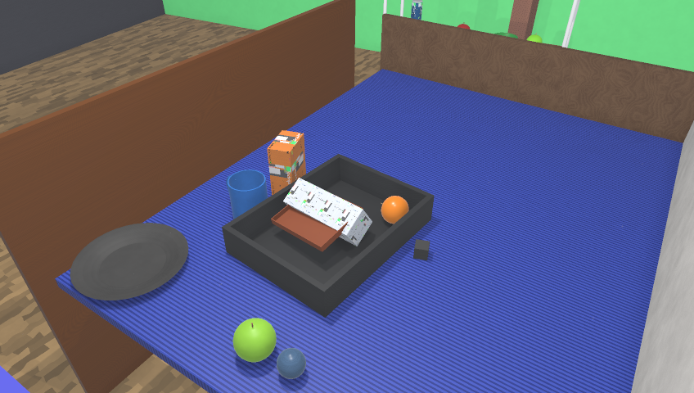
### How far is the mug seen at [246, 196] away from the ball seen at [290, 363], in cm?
roughly 44.2 centimetres

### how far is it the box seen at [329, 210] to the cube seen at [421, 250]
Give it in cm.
roughly 22.6 centimetres

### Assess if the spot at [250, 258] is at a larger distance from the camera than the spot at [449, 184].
no

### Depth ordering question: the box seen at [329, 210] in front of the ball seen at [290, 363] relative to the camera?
no

